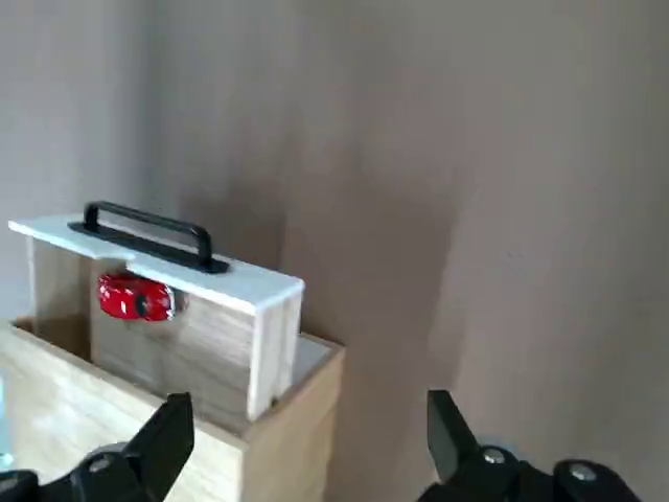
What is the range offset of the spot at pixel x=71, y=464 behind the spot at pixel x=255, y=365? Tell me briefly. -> 104mm, approximately.
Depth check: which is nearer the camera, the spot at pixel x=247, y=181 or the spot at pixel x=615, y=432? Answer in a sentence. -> The spot at pixel x=615, y=432 is the nearer one.
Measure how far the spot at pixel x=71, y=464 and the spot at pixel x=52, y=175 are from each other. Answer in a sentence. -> The distance is about 479mm.
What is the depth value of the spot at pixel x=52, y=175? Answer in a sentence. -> The spot at pixel x=52, y=175 sits about 685mm away.
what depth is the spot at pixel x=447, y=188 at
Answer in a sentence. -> The depth is 410mm.
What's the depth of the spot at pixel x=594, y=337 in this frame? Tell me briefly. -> Close to 381mm.
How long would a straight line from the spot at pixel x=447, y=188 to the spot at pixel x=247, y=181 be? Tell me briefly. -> Approximately 251mm.
